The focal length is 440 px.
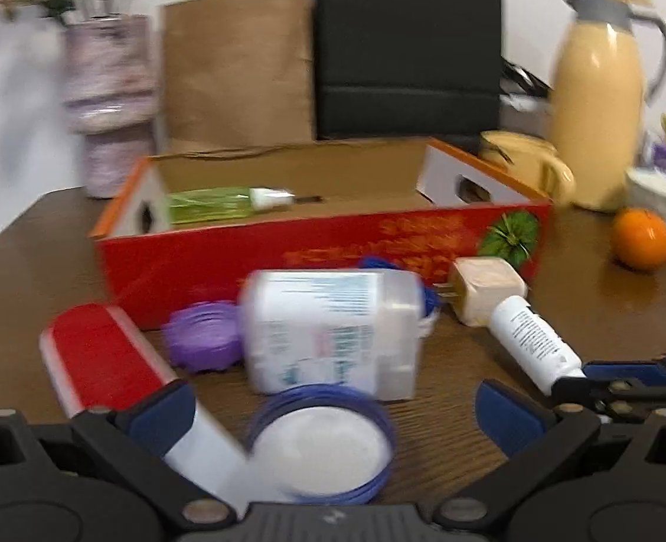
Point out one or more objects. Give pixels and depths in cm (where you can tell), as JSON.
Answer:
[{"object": "purple cap", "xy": [204, 336], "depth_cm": 24.0}, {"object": "clear jar", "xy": [334, 333]}, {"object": "round lid", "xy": [320, 445], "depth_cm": 19.7}, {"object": "lint brush", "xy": [104, 359], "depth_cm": 20.6}]

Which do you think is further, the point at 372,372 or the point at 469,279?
the point at 469,279

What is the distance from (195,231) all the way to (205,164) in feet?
0.75

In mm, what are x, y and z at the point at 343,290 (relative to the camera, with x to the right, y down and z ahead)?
(5, 9, 201)

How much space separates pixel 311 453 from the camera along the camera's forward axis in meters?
0.19

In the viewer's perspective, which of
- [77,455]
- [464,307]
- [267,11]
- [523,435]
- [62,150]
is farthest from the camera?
[62,150]

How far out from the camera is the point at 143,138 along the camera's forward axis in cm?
53.0

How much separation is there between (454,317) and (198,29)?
494 mm

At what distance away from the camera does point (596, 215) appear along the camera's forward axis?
49.2 cm

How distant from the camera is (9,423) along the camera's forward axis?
74mm

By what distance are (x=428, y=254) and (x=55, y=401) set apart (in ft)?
0.86

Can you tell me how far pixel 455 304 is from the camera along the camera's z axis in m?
0.30

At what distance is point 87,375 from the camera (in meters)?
0.20

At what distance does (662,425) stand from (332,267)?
0.23m

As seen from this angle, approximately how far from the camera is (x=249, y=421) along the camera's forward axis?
213 millimetres

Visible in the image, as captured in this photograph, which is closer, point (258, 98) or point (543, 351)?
point (543, 351)

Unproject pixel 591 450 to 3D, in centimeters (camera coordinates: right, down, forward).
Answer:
(5.7, 4.0, 8.0)

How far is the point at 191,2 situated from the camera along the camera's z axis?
49.7cm
